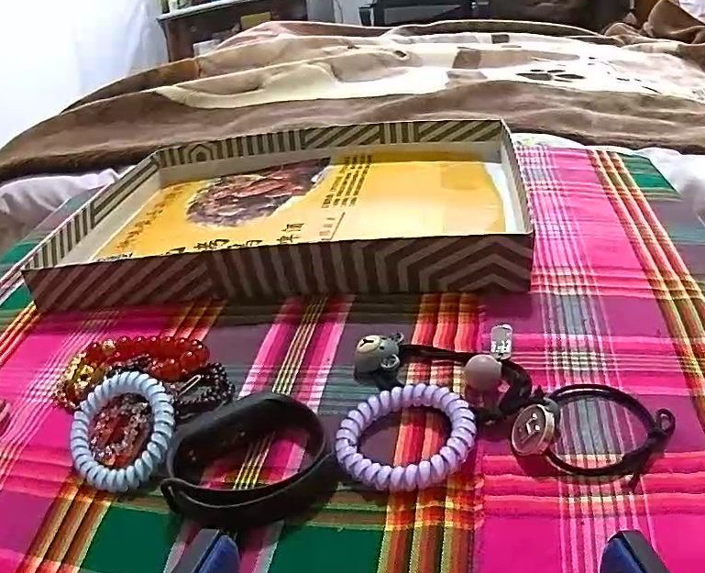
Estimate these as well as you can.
[request] I want to know how far the spot at pixel (33, 101) is from the camera. A rough figure will do.
[reply] Approx. 163 cm.
[request] If I'm looking through this camera, how far away is the spot at pixel (453, 505)? A rough figure will do.
[reply] Approx. 18 cm.
[request] What's the depth of the spot at pixel (644, 307) in this frame? A rough figure will do.
[reply] Approx. 27 cm.
[request] Measure the straight-line distance from the spot at pixel (416, 93) to the spot at pixel (500, 457). A rough figure will do.
[reply] Approx. 82 cm.
